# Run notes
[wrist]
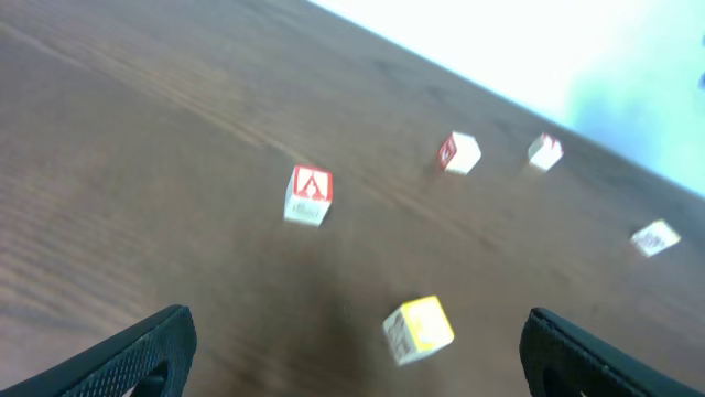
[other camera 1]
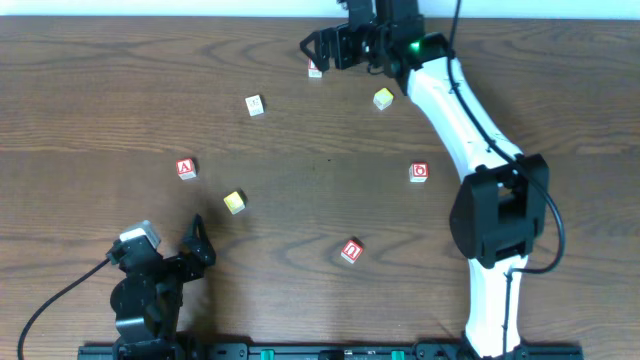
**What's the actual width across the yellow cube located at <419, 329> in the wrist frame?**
About 0.044 metres.

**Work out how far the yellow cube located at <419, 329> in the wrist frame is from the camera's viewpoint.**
About 0.225 metres.

